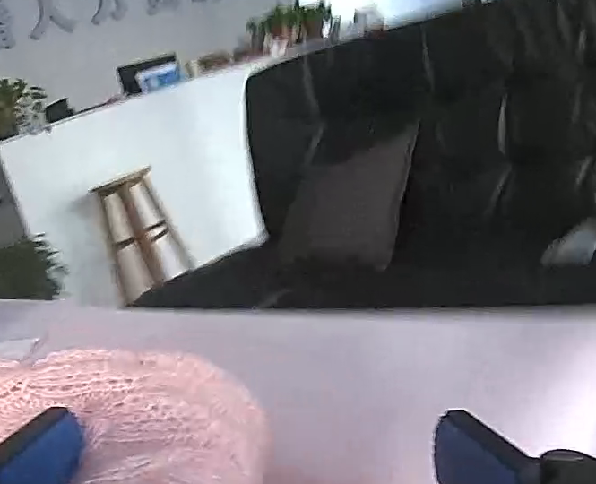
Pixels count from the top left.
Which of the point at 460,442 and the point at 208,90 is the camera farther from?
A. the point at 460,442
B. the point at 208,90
B.
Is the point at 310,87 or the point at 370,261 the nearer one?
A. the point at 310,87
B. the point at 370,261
B.
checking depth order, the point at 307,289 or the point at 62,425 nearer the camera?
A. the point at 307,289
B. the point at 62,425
B.
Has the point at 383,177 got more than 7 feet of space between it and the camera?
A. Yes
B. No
B.
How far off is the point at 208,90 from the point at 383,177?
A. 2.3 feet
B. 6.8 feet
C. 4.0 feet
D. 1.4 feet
B.
